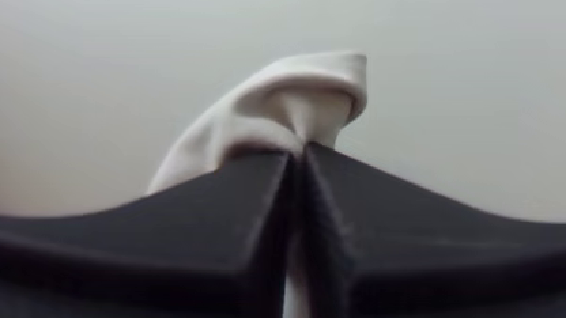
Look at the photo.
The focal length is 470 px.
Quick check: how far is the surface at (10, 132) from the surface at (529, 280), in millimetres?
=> 1020 mm
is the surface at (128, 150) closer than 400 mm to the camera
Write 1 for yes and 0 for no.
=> 0
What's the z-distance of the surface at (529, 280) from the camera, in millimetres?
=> 41 mm
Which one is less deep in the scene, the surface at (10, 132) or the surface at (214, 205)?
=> the surface at (214, 205)
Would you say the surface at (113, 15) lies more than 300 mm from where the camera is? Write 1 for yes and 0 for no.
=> 1
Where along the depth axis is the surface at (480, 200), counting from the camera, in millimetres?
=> 499 mm
